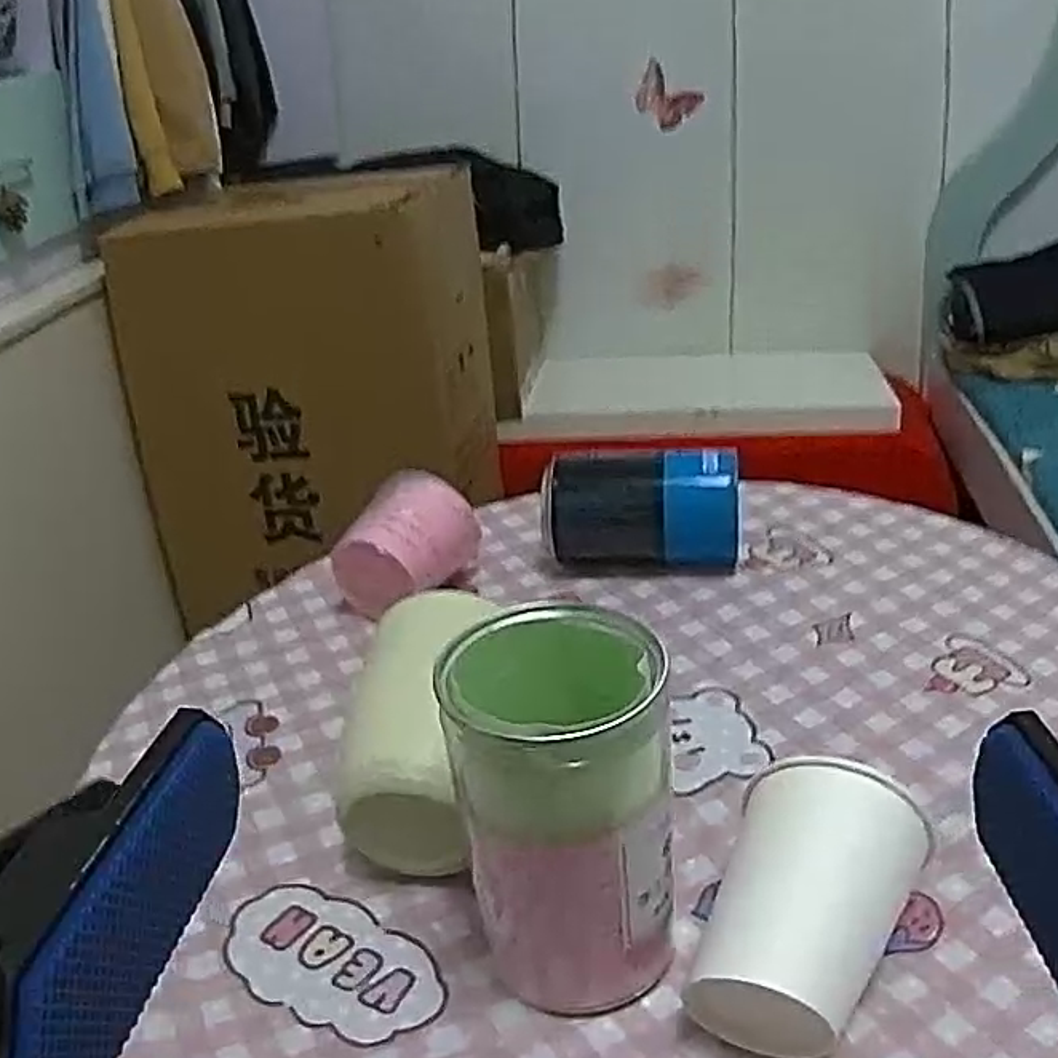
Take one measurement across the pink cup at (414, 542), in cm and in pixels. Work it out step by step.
True size ~ 9.1 cm
Opposite edges: (357, 613), (457, 491)
Size in the image = sqrt((457 - 357)**2 + (613 - 491)**2) = 158 px
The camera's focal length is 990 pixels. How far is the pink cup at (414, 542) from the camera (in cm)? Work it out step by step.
Depth = focal length * true size / size in the image = 990 * 9.1 / 158 = 57.0 cm
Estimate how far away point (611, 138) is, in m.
1.76
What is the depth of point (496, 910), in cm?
29.4
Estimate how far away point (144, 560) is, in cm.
129.9
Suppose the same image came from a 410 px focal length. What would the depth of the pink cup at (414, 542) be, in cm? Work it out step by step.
Depth = focal length * true size / size in the image = 410 * 9.1 / 158 = 23.6 cm
